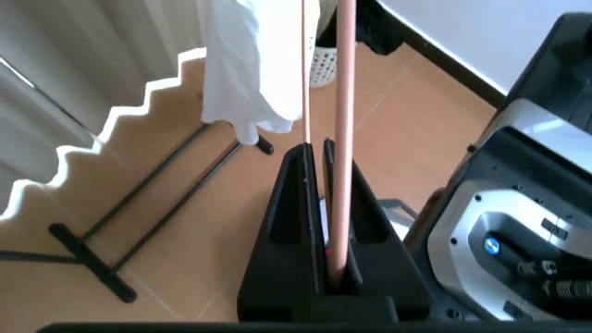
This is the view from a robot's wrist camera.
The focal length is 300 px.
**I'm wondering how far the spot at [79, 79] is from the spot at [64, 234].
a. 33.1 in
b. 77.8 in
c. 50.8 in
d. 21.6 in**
d.

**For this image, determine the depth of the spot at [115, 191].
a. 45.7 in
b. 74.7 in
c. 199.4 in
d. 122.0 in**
a.

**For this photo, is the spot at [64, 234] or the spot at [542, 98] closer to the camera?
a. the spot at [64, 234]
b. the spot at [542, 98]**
b.

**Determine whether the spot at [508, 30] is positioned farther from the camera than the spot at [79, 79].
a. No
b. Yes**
b.

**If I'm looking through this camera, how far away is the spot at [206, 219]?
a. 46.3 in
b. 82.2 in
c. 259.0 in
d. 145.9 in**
a.

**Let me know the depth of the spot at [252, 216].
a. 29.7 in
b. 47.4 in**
b.

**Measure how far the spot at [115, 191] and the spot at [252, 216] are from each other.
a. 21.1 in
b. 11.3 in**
a.

